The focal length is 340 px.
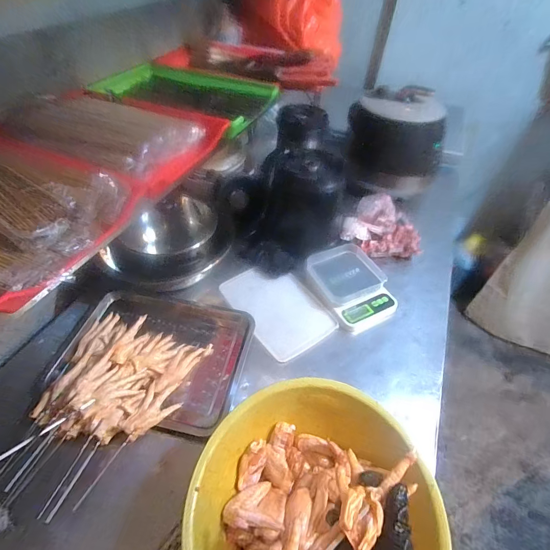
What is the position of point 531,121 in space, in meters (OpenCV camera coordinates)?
(1.159, -0.691, 1.524)

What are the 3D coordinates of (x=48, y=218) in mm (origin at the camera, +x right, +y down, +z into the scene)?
(-240, -60, 357)

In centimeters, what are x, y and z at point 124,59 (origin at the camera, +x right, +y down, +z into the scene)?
(-32.8, -47.0, 73.6)

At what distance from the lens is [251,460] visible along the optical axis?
0.501 m

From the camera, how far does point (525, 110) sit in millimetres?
1507

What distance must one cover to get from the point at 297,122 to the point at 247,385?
68.3 cm

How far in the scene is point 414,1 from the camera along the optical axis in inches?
56.00

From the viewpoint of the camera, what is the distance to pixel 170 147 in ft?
1.756

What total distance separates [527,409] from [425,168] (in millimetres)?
1163

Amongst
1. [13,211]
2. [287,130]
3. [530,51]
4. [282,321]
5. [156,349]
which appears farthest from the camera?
[530,51]

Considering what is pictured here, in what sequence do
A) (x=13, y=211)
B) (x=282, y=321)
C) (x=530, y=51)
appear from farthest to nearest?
1. (x=530, y=51)
2. (x=282, y=321)
3. (x=13, y=211)

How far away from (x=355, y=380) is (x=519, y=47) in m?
1.613

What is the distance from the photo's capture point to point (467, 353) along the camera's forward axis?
1498mm

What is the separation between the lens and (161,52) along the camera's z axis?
824mm

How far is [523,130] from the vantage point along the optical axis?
1545 millimetres

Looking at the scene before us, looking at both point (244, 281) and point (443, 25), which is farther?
point (443, 25)

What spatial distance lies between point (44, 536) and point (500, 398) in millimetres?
1611

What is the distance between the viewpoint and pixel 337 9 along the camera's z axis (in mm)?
973

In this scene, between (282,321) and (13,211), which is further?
(282,321)

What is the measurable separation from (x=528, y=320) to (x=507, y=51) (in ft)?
3.853

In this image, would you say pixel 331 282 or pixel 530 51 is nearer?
pixel 331 282

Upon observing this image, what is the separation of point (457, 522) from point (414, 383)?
87.5 centimetres

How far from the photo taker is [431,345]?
28.47 inches
